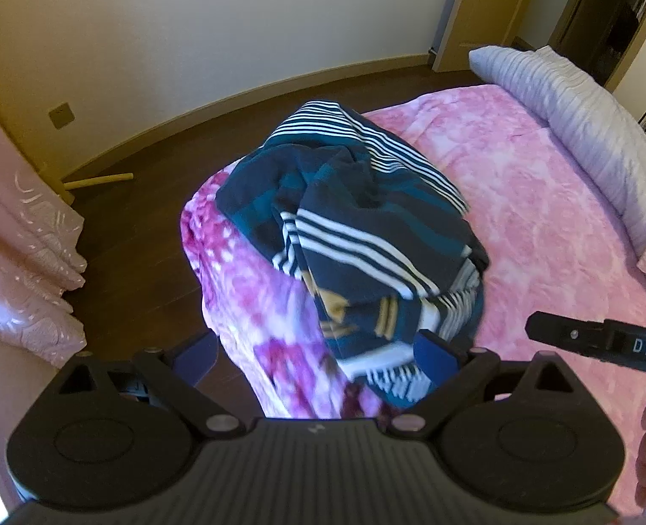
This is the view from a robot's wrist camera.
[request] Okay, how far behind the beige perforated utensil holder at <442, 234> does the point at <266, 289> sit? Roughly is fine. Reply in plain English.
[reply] I don't see any beige perforated utensil holder in this image.
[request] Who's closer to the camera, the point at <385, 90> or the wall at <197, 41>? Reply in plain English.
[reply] Should be the wall at <197, 41>.
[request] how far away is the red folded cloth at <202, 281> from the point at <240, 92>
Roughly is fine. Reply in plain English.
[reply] There isn't a red folded cloth in this view.
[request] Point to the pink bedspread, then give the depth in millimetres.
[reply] <550, 223>, 480 millimeters
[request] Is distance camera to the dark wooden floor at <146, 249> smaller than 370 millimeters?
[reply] no
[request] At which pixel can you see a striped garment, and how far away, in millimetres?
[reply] <359, 249>, 288 millimeters
